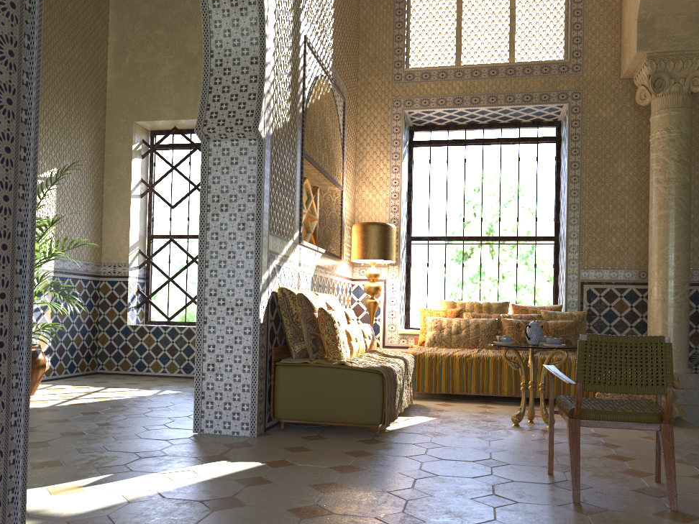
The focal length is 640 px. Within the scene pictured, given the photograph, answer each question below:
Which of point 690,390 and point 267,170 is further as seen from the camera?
point 690,390

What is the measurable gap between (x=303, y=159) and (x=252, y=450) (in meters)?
3.87

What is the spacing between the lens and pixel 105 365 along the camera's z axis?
1237 centimetres

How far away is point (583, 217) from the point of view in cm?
1082

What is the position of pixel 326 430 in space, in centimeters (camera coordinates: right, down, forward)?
(-25, 188, 697)

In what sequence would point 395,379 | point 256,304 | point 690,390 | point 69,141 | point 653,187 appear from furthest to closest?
1. point 69,141
2. point 653,187
3. point 690,390
4. point 395,379
5. point 256,304

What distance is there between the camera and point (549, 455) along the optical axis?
524cm

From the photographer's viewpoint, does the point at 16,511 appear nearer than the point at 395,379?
Yes

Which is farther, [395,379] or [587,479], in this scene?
[395,379]

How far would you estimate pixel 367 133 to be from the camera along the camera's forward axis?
11697 mm

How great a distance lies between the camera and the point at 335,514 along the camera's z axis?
4061 millimetres

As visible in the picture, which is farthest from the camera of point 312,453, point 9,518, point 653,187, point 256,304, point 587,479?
point 653,187

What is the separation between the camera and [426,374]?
9797 millimetres

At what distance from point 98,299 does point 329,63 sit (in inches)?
258

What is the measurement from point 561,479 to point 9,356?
13.6ft

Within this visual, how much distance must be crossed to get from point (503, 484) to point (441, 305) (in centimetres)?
623

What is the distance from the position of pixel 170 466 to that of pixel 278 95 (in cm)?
419

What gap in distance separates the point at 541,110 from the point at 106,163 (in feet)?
27.3

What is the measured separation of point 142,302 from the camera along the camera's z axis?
12.7 meters

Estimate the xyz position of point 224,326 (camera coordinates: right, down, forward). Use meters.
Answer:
(-1.32, 0.68, 6.64)

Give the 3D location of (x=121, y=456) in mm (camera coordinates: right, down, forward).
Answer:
(-2019, 1716, 5531)

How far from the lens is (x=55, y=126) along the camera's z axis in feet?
37.1

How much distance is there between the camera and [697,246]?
1042 centimetres
